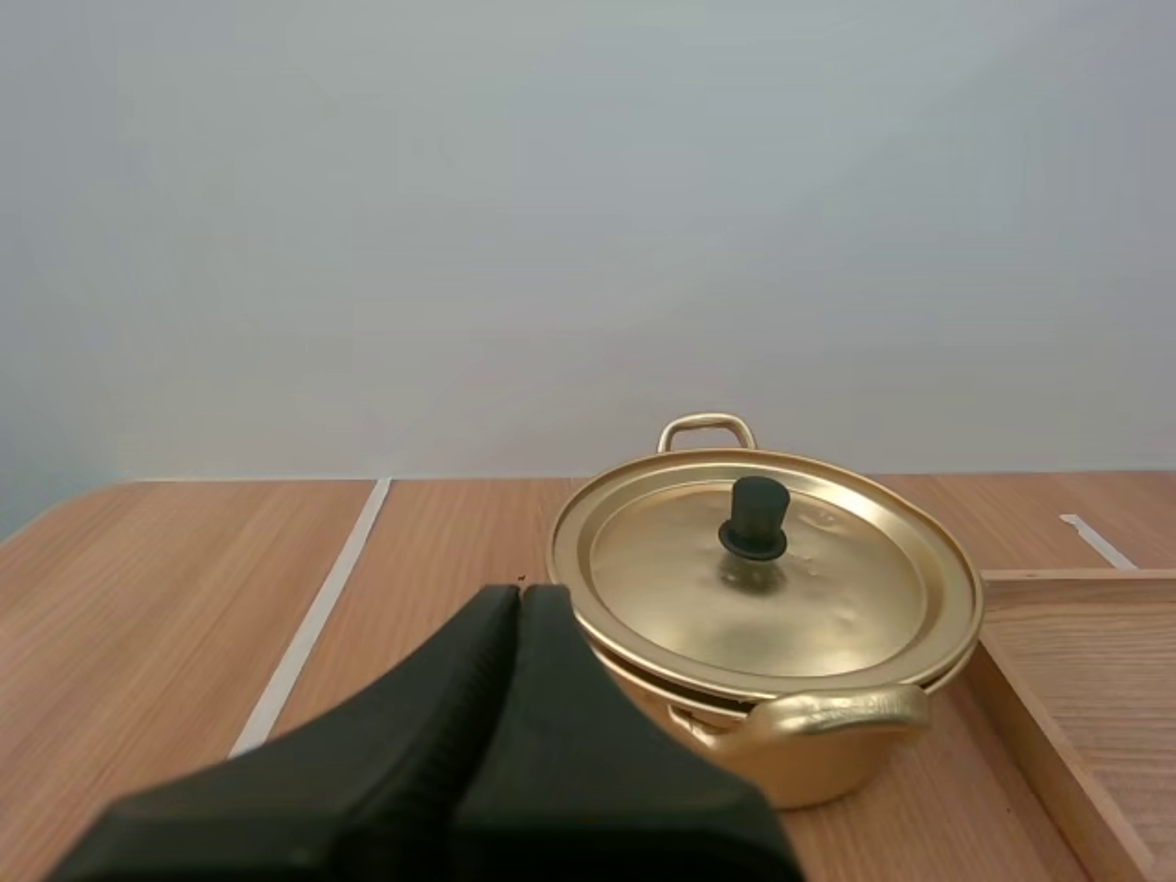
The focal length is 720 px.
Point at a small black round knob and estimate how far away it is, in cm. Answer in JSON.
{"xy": [754, 533], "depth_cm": 27.8}
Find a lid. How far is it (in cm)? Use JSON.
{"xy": [748, 574], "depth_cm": 27.1}
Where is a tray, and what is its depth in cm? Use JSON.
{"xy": [1072, 671], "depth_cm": 31.5}
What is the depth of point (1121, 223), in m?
0.42
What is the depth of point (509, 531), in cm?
44.0
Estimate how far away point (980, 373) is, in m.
0.47
